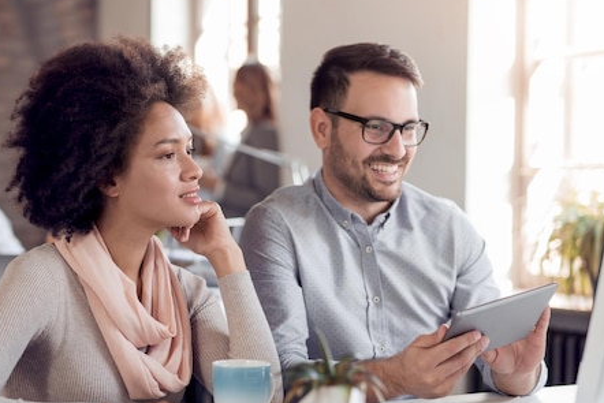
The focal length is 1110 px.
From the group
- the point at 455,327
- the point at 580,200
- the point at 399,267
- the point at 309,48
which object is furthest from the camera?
the point at 309,48

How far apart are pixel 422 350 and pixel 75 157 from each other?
60cm

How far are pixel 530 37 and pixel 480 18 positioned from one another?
0.80ft

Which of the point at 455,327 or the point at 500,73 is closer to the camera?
the point at 455,327

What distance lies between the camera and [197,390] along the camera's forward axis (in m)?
1.82

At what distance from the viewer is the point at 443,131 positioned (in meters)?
3.86

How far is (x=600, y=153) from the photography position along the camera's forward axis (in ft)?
12.0

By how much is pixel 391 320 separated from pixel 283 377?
414 mm

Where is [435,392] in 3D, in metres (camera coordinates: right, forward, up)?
(0.20, 1.65, -0.29)

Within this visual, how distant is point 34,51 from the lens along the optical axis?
23.5 feet

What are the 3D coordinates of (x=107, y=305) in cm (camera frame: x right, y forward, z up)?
(-29, 163, -15)

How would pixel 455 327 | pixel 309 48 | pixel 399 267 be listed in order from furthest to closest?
pixel 309 48 → pixel 399 267 → pixel 455 327

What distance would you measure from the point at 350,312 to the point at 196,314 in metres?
0.40

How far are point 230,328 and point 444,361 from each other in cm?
35

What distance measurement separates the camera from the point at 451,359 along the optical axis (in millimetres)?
1629

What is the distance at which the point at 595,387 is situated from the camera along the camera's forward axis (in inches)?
48.1

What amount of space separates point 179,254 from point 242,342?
6.70 feet

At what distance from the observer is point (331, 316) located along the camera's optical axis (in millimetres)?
2078

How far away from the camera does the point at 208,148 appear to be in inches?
199

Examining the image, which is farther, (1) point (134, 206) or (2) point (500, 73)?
(2) point (500, 73)

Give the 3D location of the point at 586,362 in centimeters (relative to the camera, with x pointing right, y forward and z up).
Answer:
(32, 123, -18)

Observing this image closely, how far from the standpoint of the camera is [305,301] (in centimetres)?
209
